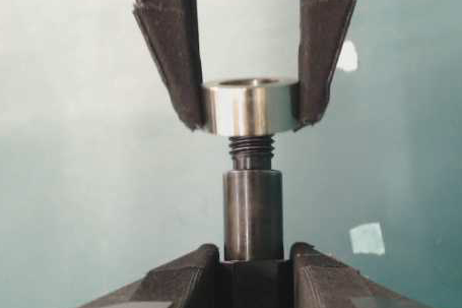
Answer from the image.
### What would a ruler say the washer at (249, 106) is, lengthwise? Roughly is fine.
2 centimeters

